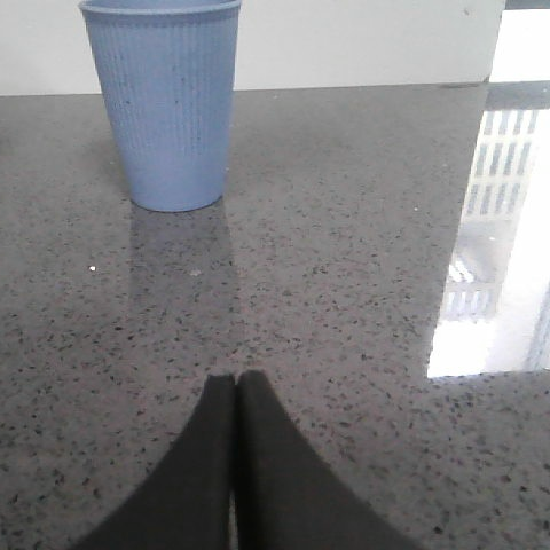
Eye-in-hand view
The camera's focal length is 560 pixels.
Fingertips to the ribbed blue cup located at (166, 103): how far in centimetres?
=> 19.3 cm
